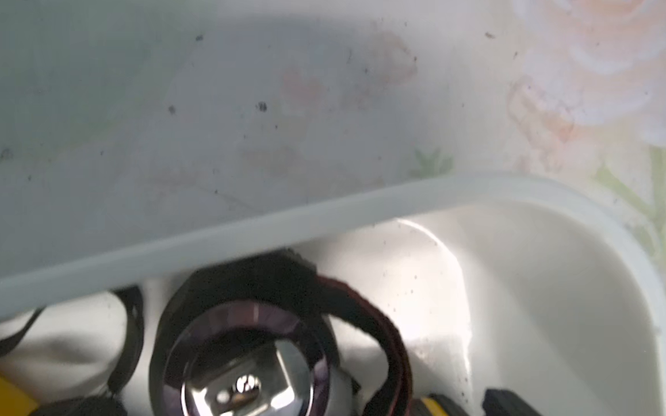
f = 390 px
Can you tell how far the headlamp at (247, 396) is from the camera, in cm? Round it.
11cm

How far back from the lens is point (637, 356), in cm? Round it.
11cm

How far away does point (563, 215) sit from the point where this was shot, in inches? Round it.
3in

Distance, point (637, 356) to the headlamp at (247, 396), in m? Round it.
0.10m

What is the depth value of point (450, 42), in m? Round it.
0.14m

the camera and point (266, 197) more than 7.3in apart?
No

